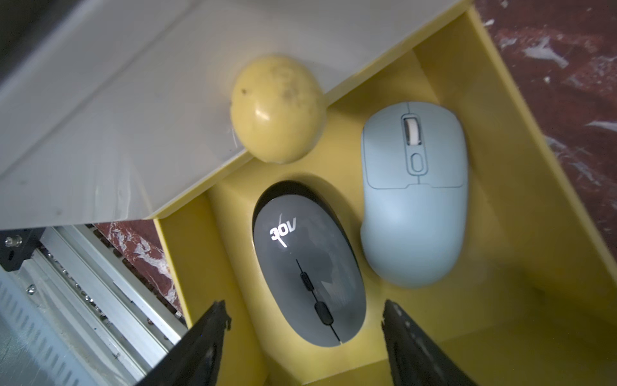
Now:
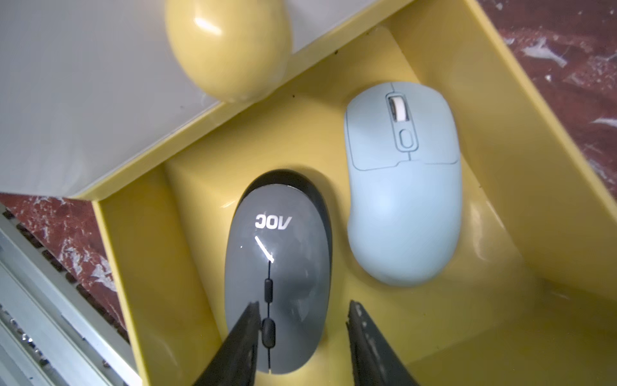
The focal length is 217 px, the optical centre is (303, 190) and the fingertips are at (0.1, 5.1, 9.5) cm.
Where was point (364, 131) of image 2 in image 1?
[379, 151]
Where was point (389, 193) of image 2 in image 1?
[400, 211]
